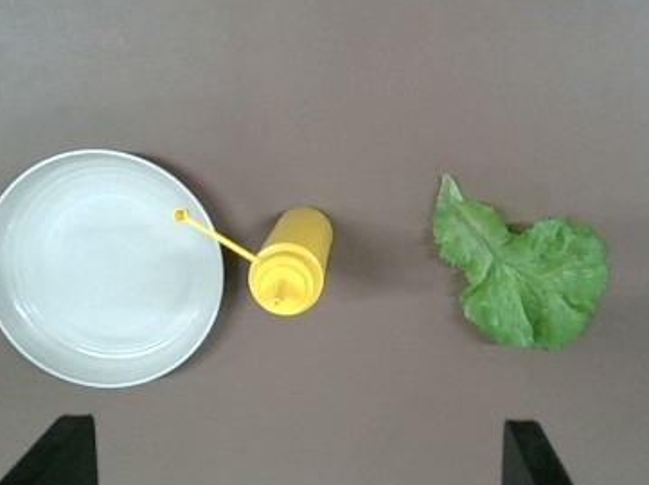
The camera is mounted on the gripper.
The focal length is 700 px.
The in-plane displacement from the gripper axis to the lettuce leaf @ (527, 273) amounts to 15.7 centimetres right and 5.9 centimetres down.
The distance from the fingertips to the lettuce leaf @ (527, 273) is 43.0 centimetres.
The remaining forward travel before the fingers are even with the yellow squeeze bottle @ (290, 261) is 26.8 centimetres.
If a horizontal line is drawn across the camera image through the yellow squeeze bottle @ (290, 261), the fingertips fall below it.
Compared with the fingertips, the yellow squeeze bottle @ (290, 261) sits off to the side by 2.5 centimetres left.
